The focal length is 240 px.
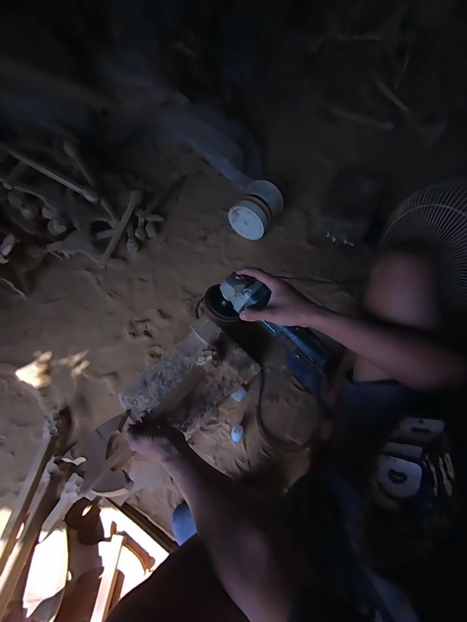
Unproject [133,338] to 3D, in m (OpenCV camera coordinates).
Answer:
(-0.358, 0.098, 0.857)

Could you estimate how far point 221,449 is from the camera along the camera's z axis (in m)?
0.685

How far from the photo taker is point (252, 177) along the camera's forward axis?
1195 millimetres

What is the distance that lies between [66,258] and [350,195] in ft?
4.228

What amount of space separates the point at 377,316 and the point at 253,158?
105.6cm

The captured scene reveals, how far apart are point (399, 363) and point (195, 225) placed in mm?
997

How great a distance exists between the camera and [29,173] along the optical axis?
885 mm

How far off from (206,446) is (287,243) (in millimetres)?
884

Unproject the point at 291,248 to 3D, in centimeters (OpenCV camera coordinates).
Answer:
(26.6, -29.1, 110.2)

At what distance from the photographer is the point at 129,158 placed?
123.7cm

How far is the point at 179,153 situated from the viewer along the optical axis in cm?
124.1

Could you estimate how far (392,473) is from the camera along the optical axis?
0.285 metres

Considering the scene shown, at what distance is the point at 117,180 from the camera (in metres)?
1.097

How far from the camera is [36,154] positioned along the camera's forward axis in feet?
2.949

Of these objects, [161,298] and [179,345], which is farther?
[161,298]

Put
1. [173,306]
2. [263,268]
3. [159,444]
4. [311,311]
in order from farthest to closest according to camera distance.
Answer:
[263,268], [173,306], [159,444], [311,311]

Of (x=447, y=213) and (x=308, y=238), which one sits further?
(x=308, y=238)

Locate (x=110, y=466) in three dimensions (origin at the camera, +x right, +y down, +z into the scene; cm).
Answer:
(-24.0, 30.4, 46.6)

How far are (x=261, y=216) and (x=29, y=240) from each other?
89.3 cm

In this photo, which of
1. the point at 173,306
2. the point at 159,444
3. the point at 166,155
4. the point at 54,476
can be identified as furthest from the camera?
the point at 166,155

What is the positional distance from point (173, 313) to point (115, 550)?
658mm

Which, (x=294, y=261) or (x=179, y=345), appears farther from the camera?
(x=294, y=261)

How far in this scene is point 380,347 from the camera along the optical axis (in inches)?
14.90
